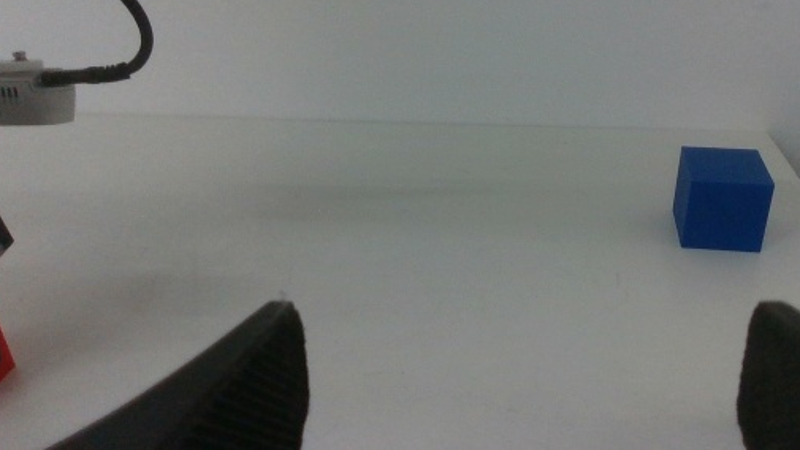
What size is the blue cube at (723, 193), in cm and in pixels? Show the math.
Actual size ≈ 6.7 cm
Edges: (720, 249), (726, 150)
Size in the image = √((726 − 720)² + (249 − 150)²) = 99 px
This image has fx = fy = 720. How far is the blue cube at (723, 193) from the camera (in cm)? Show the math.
Depth = focal length × actual size / size in the image = 720 × 6.7 / 99 = 48.7 cm
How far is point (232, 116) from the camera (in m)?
0.667
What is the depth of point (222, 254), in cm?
46.1
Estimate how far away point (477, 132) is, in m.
0.644
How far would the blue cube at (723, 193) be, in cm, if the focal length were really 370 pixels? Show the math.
Depth = focal length × actual size / size in the image = 370 × 6.7 / 99 = 25.0 cm
